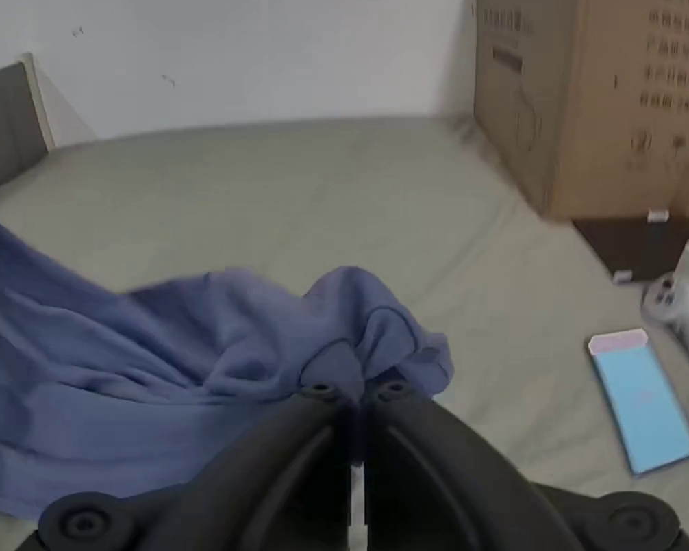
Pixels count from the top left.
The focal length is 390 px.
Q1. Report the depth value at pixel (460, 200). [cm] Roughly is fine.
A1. 64

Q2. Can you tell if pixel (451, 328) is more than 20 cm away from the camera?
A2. Yes.

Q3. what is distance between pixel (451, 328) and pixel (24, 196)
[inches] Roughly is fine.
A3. 43

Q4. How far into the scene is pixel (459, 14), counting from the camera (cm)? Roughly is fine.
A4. 87

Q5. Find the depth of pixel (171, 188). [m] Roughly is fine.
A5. 0.75

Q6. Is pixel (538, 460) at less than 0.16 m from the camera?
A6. No.

